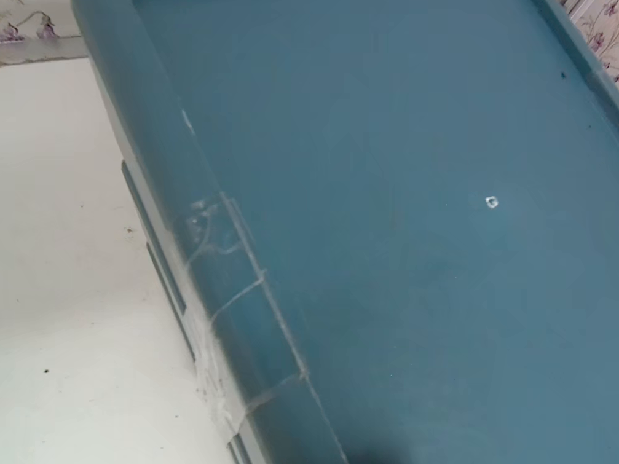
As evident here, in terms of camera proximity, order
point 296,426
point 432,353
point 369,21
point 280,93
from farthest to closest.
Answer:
point 369,21 → point 280,93 → point 432,353 → point 296,426

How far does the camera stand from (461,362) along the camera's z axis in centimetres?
11.8

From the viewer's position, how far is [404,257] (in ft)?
0.422

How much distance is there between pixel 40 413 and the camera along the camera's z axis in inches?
10.97

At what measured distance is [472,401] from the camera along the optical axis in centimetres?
11.4

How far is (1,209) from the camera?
1.092 ft

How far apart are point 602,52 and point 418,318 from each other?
0.762m

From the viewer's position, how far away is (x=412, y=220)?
13.5cm

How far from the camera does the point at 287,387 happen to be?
0.093m

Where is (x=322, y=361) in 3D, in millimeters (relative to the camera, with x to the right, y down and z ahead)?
(4, 33, 110)

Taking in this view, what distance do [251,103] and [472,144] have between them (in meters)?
0.082

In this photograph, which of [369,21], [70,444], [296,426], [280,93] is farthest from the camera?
[70,444]

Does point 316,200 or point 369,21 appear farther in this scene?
point 369,21

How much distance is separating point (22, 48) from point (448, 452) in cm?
46.4

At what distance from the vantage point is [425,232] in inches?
5.29

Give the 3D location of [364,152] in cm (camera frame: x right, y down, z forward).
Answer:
(2.0, -2.5, 14.2)

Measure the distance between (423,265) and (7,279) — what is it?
304mm

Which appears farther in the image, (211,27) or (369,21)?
(369,21)

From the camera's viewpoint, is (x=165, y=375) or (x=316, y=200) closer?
(x=316, y=200)

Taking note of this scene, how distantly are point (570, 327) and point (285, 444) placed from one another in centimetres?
10.7

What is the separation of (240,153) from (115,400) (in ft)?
0.761

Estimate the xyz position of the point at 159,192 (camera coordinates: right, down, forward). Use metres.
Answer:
(-0.037, -0.009, 0.112)

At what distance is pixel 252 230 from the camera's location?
0.398 ft
